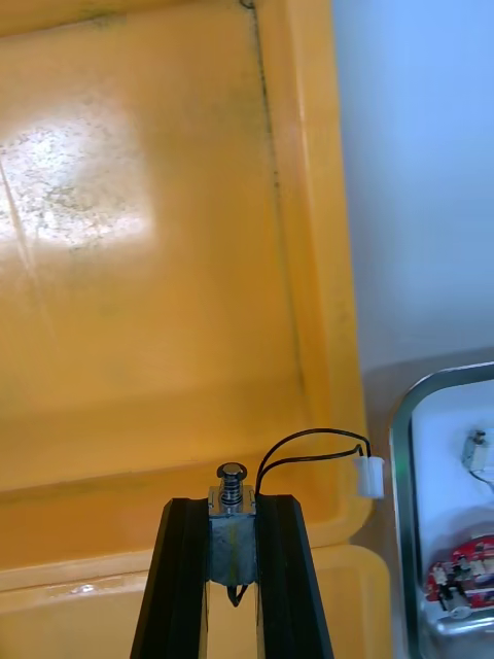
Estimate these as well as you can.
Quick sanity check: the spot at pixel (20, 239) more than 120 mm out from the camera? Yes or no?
Yes.
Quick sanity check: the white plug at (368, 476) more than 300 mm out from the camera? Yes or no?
No.
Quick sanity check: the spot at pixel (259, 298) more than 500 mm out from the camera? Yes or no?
No.
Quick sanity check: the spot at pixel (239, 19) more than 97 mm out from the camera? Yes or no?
Yes.
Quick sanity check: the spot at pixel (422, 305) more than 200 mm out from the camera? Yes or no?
Yes.
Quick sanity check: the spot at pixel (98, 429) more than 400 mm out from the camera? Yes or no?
No.
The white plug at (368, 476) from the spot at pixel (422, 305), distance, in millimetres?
111
